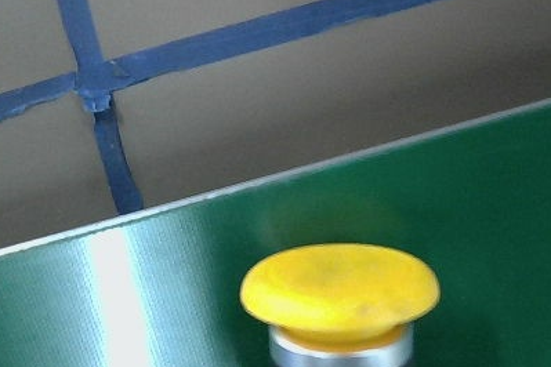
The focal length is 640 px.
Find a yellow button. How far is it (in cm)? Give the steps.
Pixel: (340, 298)
Edge pixels: (240, 298), (438, 298)
Apparent span = 438 - 240 = 198 px
Physical span ≈ 4.3 cm
Distance from the camera = focal length * physical span / apparent span = 640 * 4.3 / 198 = 13.9 cm
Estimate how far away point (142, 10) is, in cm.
21.0
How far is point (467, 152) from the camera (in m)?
0.14
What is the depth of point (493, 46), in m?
0.21
